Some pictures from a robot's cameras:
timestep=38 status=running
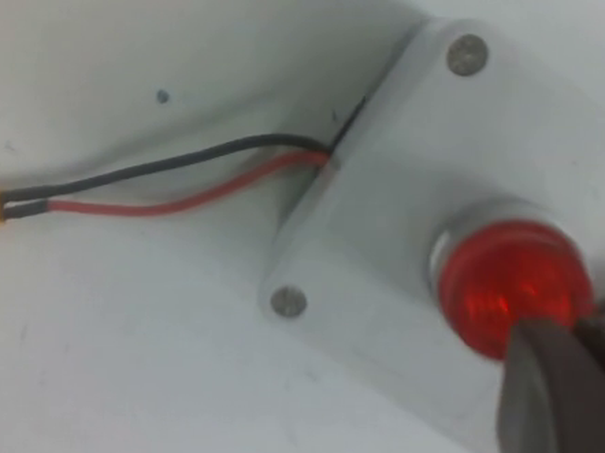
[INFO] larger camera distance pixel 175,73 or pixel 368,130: Pixel 175,73
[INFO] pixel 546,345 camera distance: 0.10 m
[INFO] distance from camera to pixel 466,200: 0.16 m
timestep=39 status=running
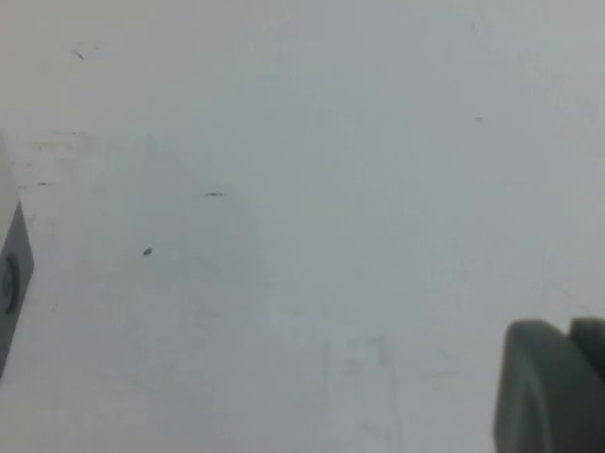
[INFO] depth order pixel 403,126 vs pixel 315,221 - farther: Pixel 403,126
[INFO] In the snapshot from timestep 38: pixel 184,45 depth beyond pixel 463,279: 0.08 m
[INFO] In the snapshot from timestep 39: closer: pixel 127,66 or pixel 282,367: Pixel 282,367
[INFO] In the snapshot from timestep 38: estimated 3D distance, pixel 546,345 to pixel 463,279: 0.05 m
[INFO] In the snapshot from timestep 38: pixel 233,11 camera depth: 0.22 m
